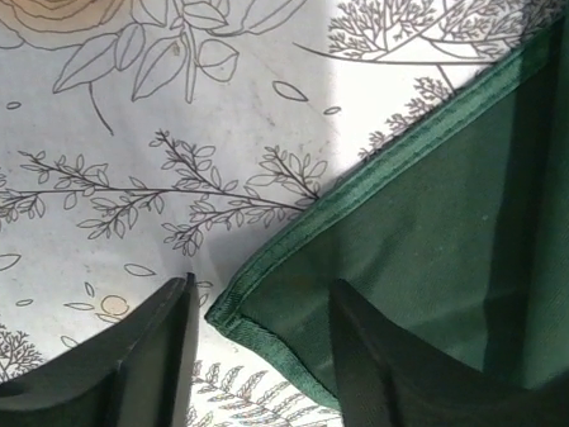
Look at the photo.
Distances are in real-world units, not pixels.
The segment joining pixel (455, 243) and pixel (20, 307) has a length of 12.1 centimetres.
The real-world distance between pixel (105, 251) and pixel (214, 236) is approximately 2.9 centimetres.
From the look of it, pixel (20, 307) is 14.8 centimetres from the camera.
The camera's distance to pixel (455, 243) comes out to 15.1 centimetres.
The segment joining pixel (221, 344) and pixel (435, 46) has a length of 10.0 centimetres.
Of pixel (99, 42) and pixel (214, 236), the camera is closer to pixel (99, 42).
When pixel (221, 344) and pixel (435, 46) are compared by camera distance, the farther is pixel (221, 344).
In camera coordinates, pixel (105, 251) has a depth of 14.2 centimetres.
